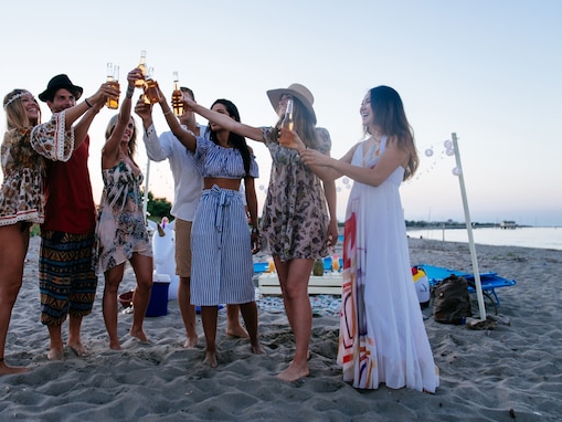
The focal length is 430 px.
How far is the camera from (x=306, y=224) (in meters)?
3.01

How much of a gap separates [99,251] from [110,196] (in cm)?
43

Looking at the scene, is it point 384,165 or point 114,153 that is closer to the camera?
point 384,165

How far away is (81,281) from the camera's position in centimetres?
322

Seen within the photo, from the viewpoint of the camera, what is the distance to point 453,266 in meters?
11.6

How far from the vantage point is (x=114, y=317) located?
3.36m

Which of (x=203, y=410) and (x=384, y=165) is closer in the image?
(x=203, y=410)

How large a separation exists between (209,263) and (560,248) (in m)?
25.8

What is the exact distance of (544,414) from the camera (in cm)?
247

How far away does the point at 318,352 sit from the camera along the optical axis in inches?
137

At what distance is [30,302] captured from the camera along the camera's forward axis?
17.1ft

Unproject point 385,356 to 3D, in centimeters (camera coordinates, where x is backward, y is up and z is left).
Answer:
(-270, -89, -64)

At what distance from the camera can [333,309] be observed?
5278 millimetres

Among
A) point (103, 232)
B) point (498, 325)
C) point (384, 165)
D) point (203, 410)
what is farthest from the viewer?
point (498, 325)

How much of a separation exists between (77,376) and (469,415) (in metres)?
2.35

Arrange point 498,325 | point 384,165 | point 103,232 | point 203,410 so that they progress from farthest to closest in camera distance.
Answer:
point 498,325
point 103,232
point 384,165
point 203,410

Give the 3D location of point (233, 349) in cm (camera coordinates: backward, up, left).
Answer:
(-347, -111, 38)

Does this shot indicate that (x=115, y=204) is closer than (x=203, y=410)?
No

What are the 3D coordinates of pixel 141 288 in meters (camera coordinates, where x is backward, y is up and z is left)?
(-3.57, -0.65, 1.17)

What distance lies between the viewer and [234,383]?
2695mm

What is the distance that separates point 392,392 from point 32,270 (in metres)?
7.55

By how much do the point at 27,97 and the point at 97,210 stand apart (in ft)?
3.39

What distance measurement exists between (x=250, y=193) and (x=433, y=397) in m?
1.89
